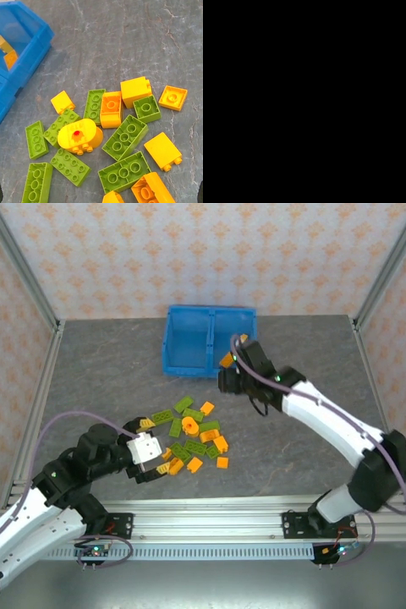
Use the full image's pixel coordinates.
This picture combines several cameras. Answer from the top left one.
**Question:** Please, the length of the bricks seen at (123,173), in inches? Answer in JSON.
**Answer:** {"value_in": 2.5}

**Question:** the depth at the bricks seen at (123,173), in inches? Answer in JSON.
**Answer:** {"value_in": 10.5}

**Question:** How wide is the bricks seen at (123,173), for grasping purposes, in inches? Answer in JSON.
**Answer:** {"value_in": 1.4}

